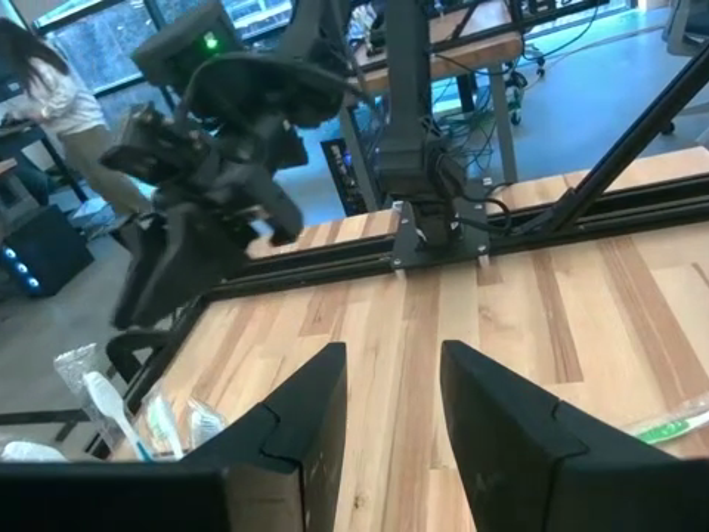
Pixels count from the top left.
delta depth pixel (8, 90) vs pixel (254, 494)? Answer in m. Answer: 3.58
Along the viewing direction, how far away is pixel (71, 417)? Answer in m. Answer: 2.03
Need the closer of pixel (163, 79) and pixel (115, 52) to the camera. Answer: pixel (163, 79)
